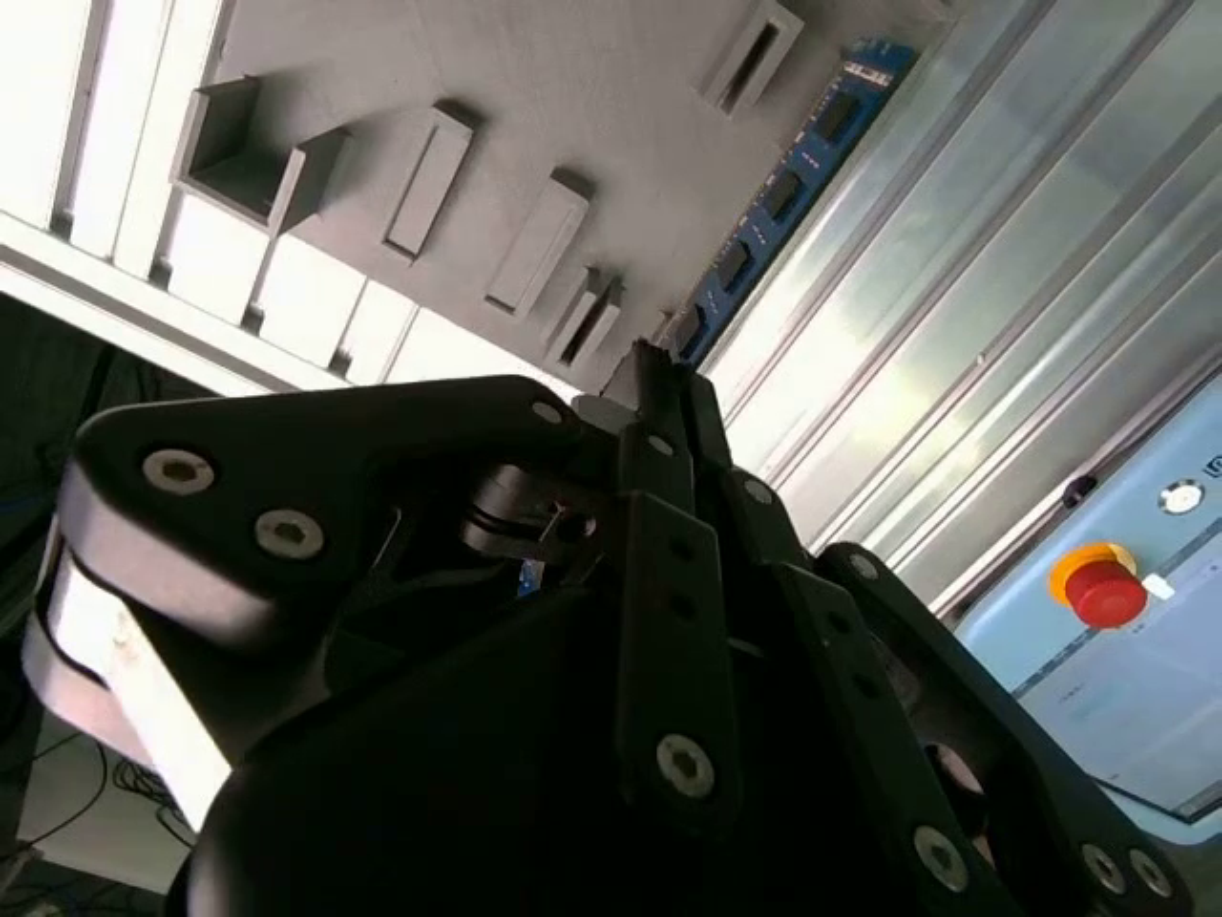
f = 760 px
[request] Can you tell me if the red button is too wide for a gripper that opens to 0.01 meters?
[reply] yes
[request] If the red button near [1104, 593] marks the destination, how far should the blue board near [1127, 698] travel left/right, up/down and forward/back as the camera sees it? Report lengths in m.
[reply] left 0.052 meters, then up 0.065 meters, then back 0.061 meters
